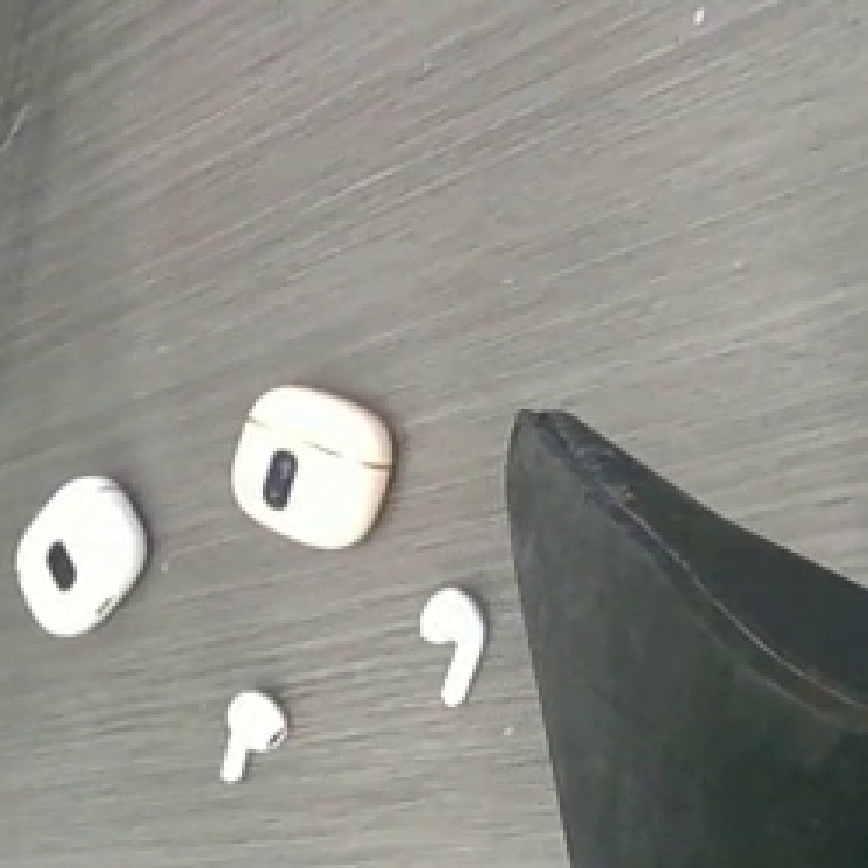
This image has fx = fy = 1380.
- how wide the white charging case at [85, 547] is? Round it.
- Around 0.05 meters.
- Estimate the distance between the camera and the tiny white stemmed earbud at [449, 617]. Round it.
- Around 0.38 meters.
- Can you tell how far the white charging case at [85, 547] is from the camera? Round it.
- Around 0.47 meters.
